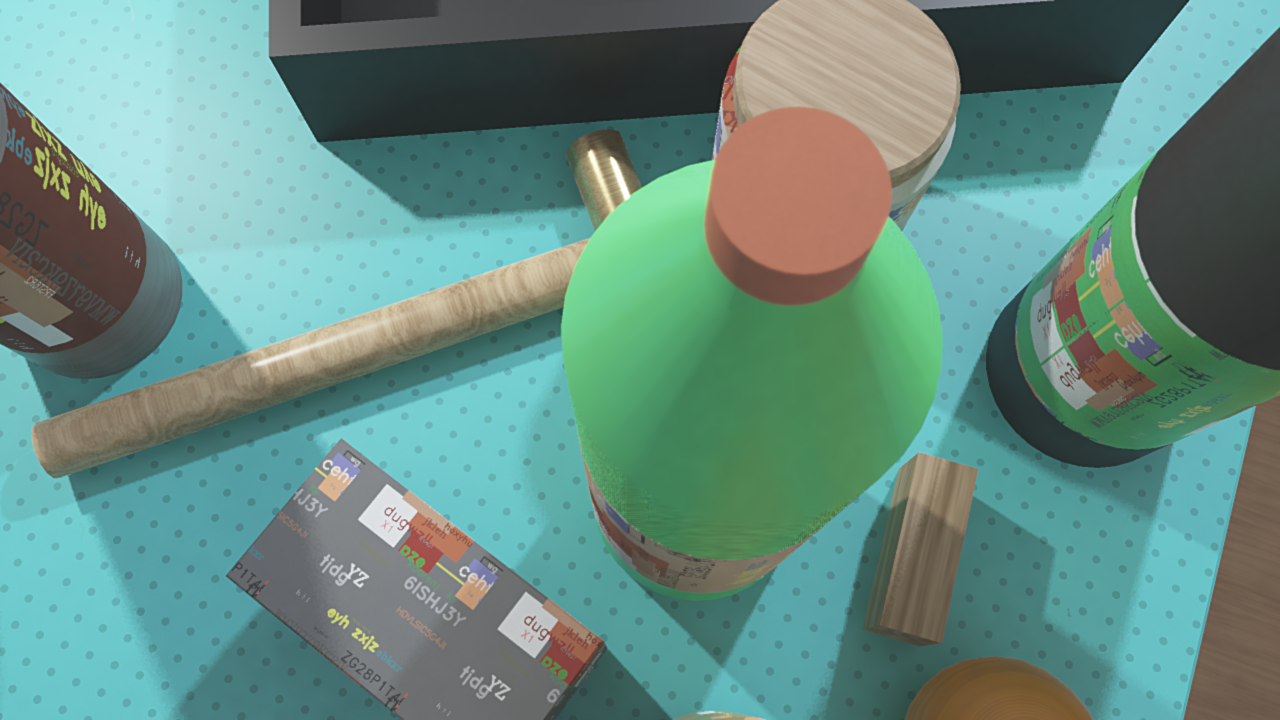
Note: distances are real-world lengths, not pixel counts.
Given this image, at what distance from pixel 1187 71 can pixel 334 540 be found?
443mm

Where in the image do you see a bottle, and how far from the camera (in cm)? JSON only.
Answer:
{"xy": [747, 353], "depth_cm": 21.6}

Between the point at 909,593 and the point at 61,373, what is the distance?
366 millimetres

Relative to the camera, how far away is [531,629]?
0.399 meters

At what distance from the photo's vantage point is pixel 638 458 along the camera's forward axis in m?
0.250

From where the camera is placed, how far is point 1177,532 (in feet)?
1.593

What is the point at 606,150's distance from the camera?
1.651ft

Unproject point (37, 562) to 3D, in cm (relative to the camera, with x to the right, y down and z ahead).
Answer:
(-25.1, 8.4, 47.8)

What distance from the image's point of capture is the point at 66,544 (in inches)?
18.90

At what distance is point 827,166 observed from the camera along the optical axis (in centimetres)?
19.0

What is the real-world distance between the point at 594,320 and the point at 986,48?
32.7cm

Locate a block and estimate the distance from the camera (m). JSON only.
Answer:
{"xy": [921, 550], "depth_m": 0.448}

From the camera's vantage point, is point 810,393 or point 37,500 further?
point 37,500

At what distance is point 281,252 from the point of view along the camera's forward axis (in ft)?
1.696

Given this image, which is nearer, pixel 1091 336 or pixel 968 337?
pixel 1091 336

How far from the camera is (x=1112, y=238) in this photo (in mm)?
374

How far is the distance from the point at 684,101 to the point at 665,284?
32.0cm

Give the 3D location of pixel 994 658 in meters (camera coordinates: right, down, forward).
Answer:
(0.133, 0.112, 0.431)

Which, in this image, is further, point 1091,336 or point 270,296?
point 270,296
